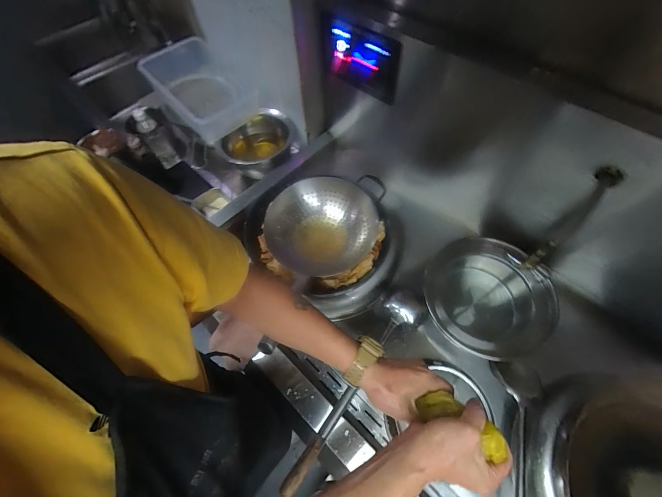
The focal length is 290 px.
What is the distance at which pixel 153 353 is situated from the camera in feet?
0.84

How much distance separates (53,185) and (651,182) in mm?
942

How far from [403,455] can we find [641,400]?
57.5 centimetres

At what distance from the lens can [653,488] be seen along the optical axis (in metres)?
0.55

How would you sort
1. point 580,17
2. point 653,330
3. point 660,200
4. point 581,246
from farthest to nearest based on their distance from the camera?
point 580,17 → point 653,330 → point 581,246 → point 660,200

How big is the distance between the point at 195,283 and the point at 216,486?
0.25 meters

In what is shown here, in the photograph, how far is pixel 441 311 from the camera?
32.15 inches

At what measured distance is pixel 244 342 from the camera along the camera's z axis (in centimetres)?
70.6

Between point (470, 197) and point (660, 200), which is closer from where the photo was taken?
point (660, 200)

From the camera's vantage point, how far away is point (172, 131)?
3.613ft

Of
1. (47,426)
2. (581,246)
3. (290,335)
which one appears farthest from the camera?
(581,246)

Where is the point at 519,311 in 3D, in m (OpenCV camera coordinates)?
(0.459, 0.153, 0.709)

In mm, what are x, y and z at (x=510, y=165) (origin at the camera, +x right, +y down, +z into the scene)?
(545, -253, 885)

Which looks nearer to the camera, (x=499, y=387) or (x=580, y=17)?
(x=499, y=387)

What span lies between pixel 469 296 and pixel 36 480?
0.88 m

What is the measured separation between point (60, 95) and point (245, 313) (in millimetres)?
1602

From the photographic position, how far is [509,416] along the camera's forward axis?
2.201ft

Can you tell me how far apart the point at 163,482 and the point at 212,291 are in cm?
18.4

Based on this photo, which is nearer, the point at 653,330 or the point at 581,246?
the point at 581,246

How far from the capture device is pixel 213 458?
0.34 m

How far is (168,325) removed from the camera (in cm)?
27.0

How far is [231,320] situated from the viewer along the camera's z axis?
71.9 centimetres

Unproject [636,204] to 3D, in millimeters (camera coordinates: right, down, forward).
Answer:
(665, -96, 633)
